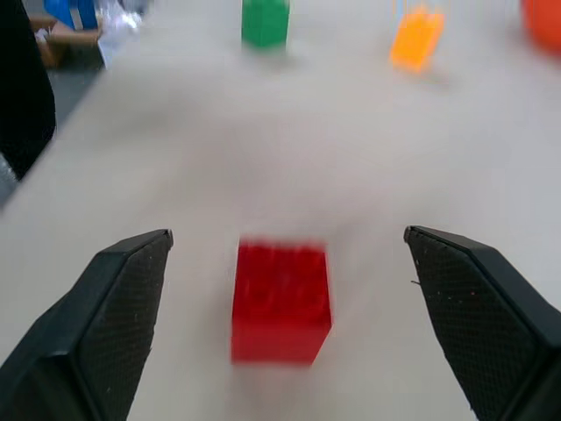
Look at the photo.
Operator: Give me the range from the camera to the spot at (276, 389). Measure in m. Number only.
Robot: 0.128
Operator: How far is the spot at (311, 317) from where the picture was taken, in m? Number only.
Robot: 0.111
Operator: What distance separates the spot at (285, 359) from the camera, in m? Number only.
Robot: 0.131
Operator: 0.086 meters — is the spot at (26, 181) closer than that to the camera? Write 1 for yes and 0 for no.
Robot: 0
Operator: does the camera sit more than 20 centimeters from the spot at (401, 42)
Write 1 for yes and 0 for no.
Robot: 1
